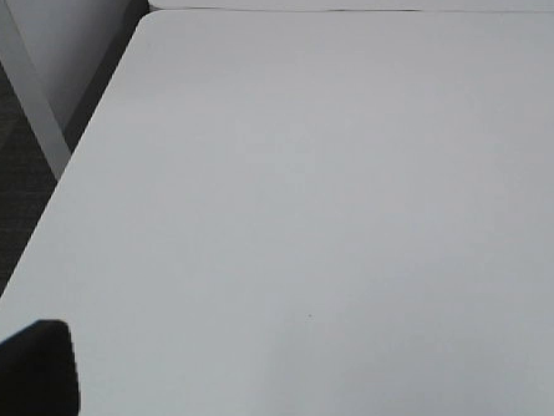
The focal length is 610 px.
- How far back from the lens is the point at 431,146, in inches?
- That's 20.6 inches.
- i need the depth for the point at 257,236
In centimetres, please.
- That's 47.3 centimetres.
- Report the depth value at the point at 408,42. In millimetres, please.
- Roughly 623 millimetres.
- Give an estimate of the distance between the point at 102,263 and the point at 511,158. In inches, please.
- Around 13.3 inches.
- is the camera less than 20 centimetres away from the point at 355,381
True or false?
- False.
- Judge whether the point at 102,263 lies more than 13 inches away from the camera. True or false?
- True.
